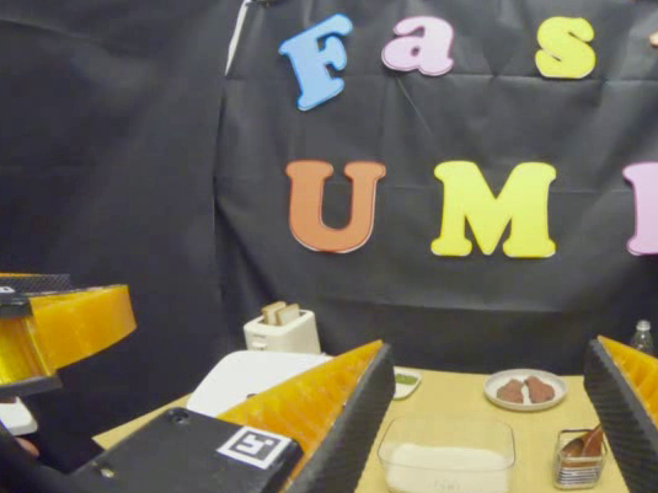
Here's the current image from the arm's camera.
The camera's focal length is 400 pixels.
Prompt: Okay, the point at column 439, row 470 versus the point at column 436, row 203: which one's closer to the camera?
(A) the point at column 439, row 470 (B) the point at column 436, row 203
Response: (A) the point at column 439, row 470

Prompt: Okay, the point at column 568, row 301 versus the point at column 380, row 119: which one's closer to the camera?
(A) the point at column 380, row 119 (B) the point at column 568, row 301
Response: (B) the point at column 568, row 301

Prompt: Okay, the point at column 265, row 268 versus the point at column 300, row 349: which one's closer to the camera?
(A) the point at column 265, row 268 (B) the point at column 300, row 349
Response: (B) the point at column 300, row 349

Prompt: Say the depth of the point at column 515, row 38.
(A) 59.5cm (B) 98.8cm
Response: (B) 98.8cm

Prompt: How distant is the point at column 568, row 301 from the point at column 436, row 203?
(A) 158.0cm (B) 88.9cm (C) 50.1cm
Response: (C) 50.1cm

